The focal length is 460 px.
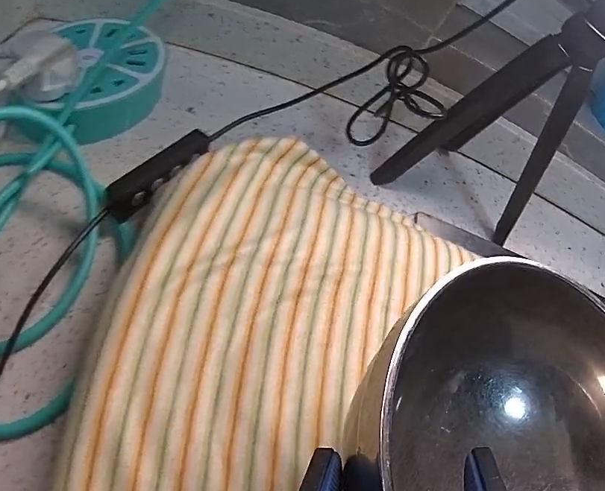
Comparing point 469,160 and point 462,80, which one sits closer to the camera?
point 462,80

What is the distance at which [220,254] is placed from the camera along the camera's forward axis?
212 millimetres

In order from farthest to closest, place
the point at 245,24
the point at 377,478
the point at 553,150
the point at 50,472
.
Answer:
the point at 245,24 → the point at 553,150 → the point at 50,472 → the point at 377,478

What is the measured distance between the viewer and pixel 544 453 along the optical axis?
145mm

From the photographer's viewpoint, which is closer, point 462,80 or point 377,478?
point 377,478

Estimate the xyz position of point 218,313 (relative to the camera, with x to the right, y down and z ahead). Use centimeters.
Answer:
(-3.7, 2.8, 19.6)

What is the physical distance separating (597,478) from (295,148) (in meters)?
0.236

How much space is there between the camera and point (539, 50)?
231 mm

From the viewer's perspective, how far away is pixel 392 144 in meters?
0.362

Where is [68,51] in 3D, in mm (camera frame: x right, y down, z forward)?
(-147, -123, 237)

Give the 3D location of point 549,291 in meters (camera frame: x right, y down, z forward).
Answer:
(0.092, 0.015, 0.153)

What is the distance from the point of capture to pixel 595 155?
360 mm

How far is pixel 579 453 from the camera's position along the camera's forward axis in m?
0.146

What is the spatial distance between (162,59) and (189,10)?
71mm

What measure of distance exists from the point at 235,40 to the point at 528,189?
9.98 inches

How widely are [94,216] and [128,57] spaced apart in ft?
0.435

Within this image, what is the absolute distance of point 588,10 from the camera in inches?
8.06

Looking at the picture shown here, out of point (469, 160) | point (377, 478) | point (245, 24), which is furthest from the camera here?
point (469, 160)

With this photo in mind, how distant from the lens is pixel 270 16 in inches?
13.15

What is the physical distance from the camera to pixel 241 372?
0.184 meters

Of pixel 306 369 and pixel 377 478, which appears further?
pixel 306 369

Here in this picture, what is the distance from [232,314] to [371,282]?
0.076 m

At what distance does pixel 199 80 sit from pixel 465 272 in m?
0.276
